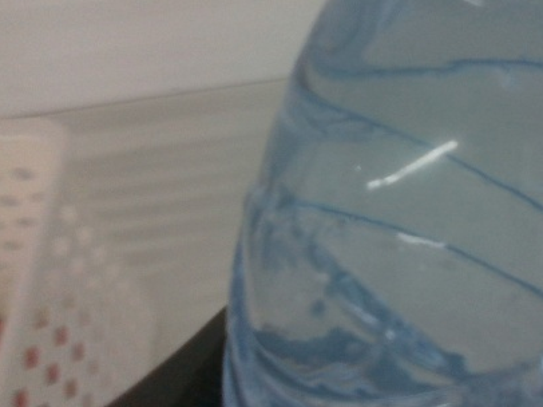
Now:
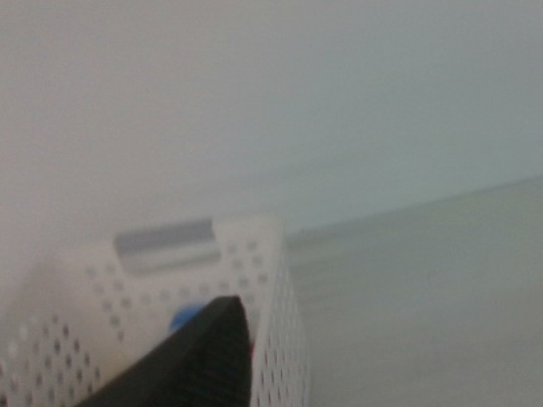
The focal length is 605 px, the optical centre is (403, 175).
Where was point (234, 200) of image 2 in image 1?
[47, 33]
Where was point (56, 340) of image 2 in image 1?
out of view
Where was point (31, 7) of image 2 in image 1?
out of view
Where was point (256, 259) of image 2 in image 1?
[26, 184]
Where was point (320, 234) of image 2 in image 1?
[183, 92]
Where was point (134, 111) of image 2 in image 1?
out of view
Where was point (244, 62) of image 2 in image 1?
out of view
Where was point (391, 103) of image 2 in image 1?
out of view
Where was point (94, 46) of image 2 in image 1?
out of view
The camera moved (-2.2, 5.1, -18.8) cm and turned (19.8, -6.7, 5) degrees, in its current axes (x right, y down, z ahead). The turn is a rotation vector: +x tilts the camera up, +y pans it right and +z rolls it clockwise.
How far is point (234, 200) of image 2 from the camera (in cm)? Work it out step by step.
In image 1: (47, 33)
Lens distortion: small
With the camera's turn undone = (47, 33) rotated by (-19.8, 6.7, -5) degrees = (139, 273)
Disparity in x = 139 - 234 = -95 px
Pixels from centre = 139 - 403 = -264 px
Depth = (focal length * move right - pixels from centre * move ahead) / disparity = (605 * (-2.2) - (-264) * (-18.8)) / (-95) = (-1331 - 4963.2) / (-95) = -6294.2 / (-95) = 66.3 cm
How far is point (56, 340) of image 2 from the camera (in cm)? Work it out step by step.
In image 1: out of view, so can't triangulate
Estimated depth ~ 45.0 cm
